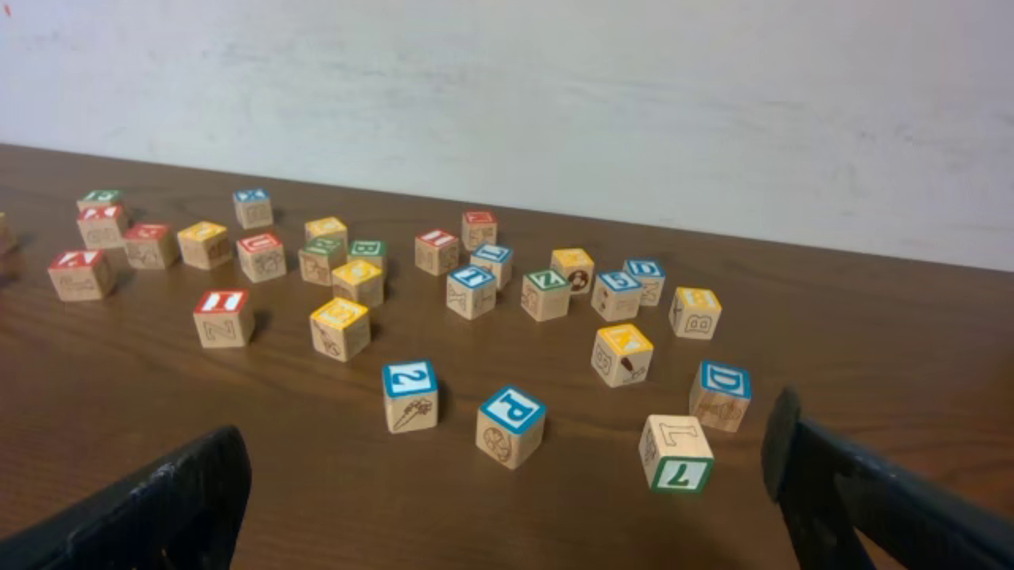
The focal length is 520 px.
**Question:** If a crop box centered on the blue-faced cube at (720,393) were slid until it was centered on the block at (512,412), would it slide right or left?
(1) left (2) right
**Answer:** 1

**Question:** A point one quarter of the way from the blue-faced cube at (720,393) toward the block at (512,412) lies on which side of the blue-faced cube at (720,393), right or left?
(1) left (2) right
**Answer:** 1

